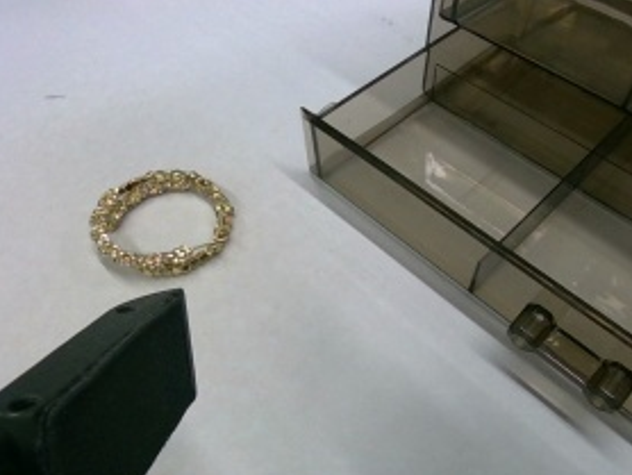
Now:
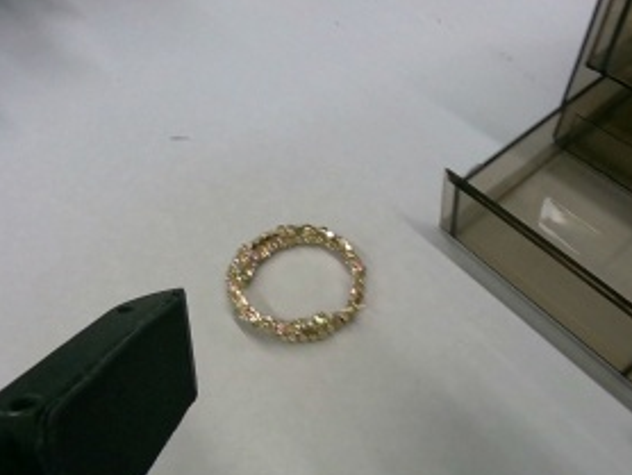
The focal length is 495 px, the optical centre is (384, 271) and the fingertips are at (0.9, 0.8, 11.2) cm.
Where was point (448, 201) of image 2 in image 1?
[309, 141]
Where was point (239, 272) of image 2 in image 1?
[104, 214]
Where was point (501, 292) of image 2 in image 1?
[364, 226]
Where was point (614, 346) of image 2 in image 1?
[464, 267]
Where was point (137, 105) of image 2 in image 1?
[12, 67]
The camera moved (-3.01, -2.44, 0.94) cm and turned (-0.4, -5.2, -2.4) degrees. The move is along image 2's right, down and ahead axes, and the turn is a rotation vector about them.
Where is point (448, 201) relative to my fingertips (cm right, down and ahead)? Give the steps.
Match in image 1: (309, 141)
Lens distortion: small
With the camera's turn undone = (309, 141) rotated by (0.4, 5.2, 2.4) degrees = (360, 136)
Shift in x = 360 - 448 = -88 px
Pixels from centre = 360 - 384 = -24 px
Depth = (focal length · move right - pixels from centre · move ahead) / shift = (495 · (-3.01) - (-24) · 0.94) / (-88) = (-1489.95 - (-22.56)) / (-88) = -1467.39 / (-88) = 16.7 cm
Right of the camera = (x - centre x) · depth / focal length = (448 - 384) · 16.7 / 495 = 2.2 cm
Down from the camera = (y - centre y) · depth / focal length = (201 - 271) · 16.7 / 495 = -2.4 cm
From the fingertips = (right, down, depth) - fingertips = (2.2, -2.4, 16.7) - (0.9, 0.8, 11.2) = (1.3, -3.2, 5.5) cm
Between the fingers? no
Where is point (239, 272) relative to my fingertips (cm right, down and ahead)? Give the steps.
Match in image 1: (104, 214)
Lens distortion: small
With the camera's turn undone = (104, 214) rotated by (0.4, 5.2, 2.4) degrees = (163, 203)
Shift in x = 163 - 239 = -76 px
Pixels from centre = 163 - 384 = -221 px
Depth = (focal length · move right - pixels from centre · move ahead) / shift = (495 · (-3.01) - (-221) · 0.94) / (-76) = (-1489.95 - (-207.74)) / (-76) = -1282.21 / (-76) = 16.9 cm
Right of the camera = (x - centre x) · depth / focal length = (239 - 384) · 16.9 / 495 = -5.0 cm
Down from the camera = (y - centre y) · depth / focal length = (272 - 271) · 16.9 / 495 = 0.0 cm
From the fingertips = (right, down, depth) - fingertips = (-5.0, 0.0, 16.9) - (0.9, 0.8, 11.2) = (-5.9, -0.8, 5.7) cm
Between the fingers? no
